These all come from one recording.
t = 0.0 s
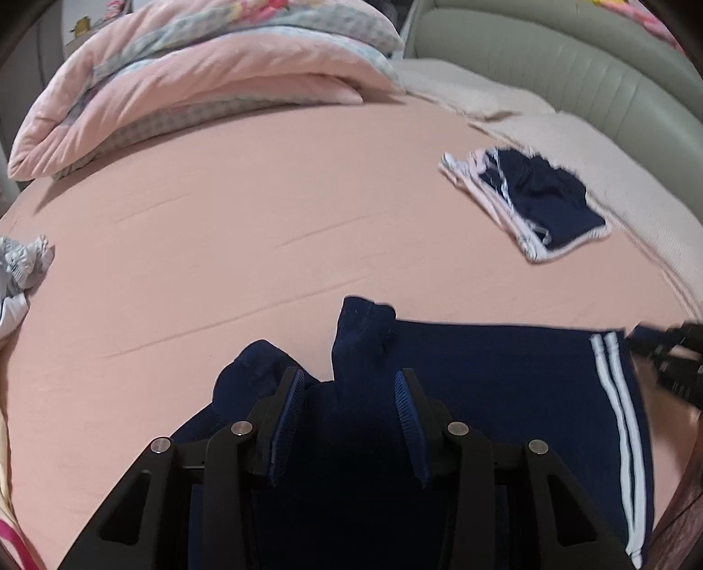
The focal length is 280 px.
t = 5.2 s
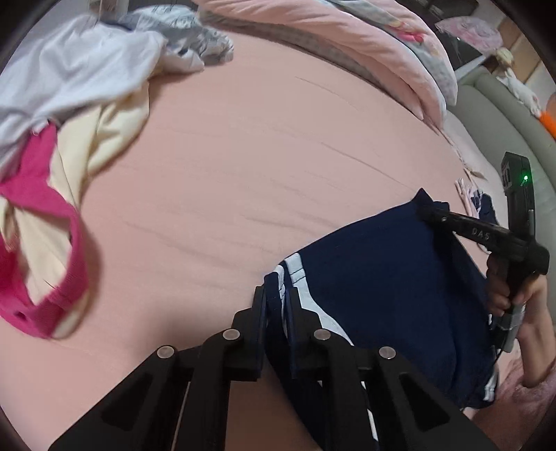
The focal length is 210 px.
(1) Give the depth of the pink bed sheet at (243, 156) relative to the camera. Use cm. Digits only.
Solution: 16.2
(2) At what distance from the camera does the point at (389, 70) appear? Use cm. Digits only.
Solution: 39.8
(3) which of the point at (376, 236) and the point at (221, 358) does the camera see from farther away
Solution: point at (376, 236)
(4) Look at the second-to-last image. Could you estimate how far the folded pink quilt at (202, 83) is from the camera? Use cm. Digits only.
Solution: 34.2
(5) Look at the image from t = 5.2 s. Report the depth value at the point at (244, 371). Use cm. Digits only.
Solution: 6.1
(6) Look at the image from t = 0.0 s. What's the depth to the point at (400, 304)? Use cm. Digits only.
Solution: 18.6
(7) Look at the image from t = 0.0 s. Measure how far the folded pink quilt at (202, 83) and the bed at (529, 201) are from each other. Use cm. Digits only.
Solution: 53.1
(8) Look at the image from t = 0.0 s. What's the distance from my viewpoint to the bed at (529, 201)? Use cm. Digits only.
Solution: 24.9
